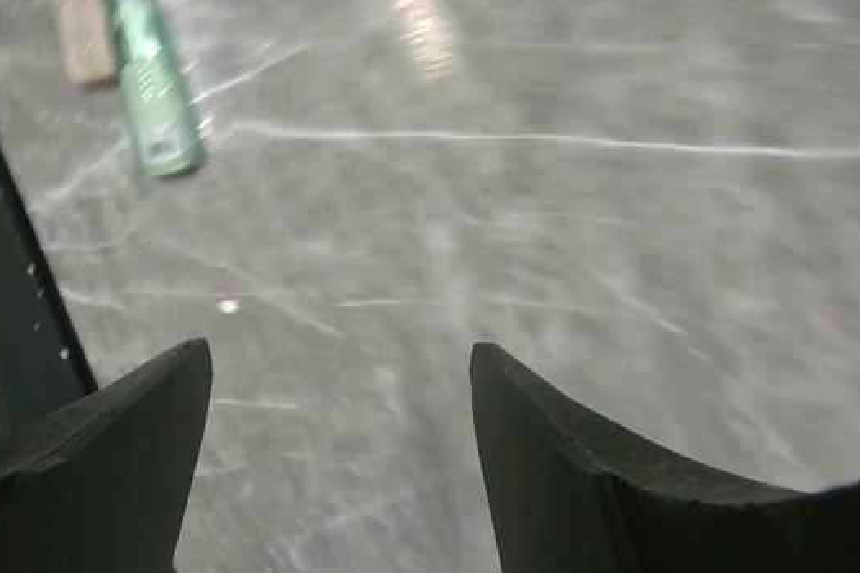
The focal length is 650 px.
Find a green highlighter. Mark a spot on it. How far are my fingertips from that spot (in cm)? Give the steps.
Where the fingertips would meet: pixel (336, 356), depth ≈ 14.9 cm
Green highlighter: pixel (162, 128), depth ≈ 27.7 cm
Ahead = object depth − fingertip depth = 27.7 − 14.9 = 12.8 cm
Right of the fingertips ≈ -7.9 cm
Down from the fingertips ≈ -8.2 cm
Straight-line distance = √(ahead² + right² + down²) = √(12.8² + (-7.9)² + (-8.2)²) = 17.1 cm
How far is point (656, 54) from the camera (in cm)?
28.0
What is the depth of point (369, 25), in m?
0.282
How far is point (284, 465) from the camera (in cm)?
30.7
